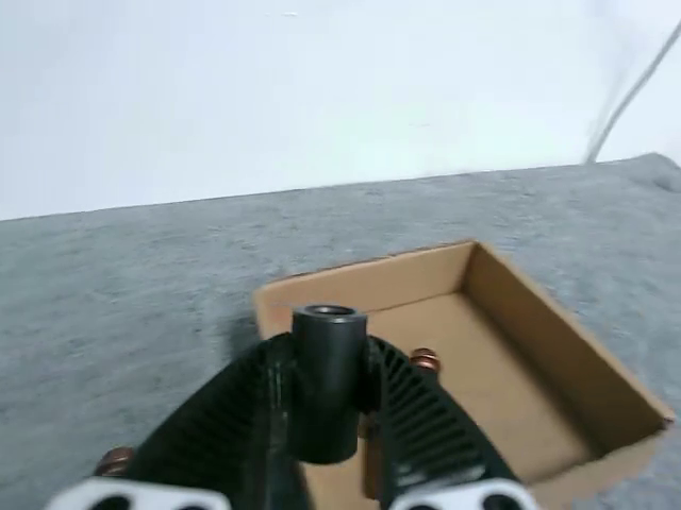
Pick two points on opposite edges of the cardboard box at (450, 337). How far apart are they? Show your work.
Real size ≈ 17.3 cm
Edges: (335, 268), (649, 457)
Size in the image = √((649 − 335)² + (457 − 268)²) = 366 px
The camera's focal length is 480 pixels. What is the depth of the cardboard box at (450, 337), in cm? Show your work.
Depth = focal length × real size / size in the image = 480 × 17.3 / 366 = 22.7 cm
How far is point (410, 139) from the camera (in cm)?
44.9
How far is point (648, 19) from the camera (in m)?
0.427
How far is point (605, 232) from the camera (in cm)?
38.5
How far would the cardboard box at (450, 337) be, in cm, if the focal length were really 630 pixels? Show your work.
Depth = focal length × real size / size in the image = 630 × 17.3 / 366 = 29.8 cm
